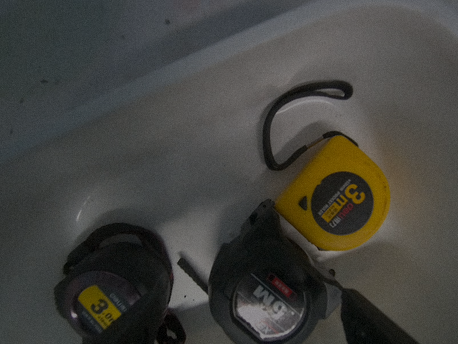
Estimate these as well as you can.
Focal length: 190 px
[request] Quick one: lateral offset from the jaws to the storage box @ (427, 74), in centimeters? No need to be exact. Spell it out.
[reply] seven centimetres to the right
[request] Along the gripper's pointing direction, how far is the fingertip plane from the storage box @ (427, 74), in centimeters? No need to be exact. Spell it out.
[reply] three centimetres
